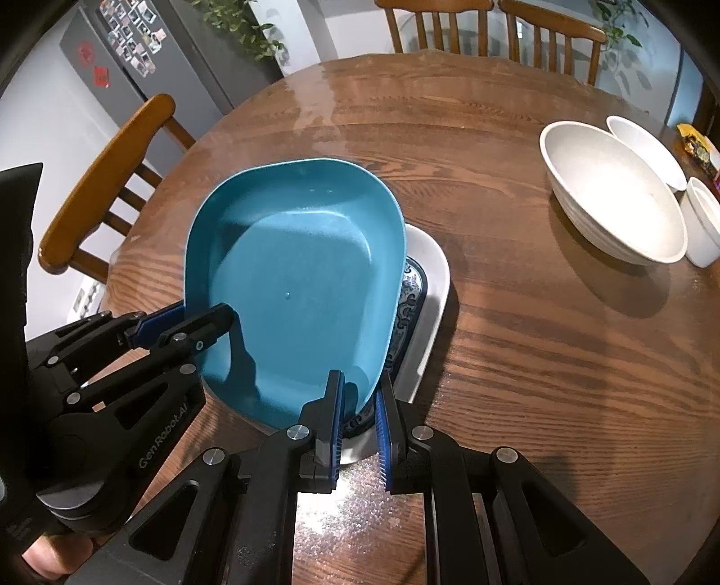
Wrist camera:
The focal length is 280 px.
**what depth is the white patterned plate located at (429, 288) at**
5.9 inches

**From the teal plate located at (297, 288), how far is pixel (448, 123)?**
9.6 inches

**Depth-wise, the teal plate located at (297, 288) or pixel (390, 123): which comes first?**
the teal plate located at (297, 288)

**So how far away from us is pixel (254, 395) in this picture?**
5.3 inches

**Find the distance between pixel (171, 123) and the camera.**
15.4 inches

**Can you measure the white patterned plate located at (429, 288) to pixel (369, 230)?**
1.8 inches

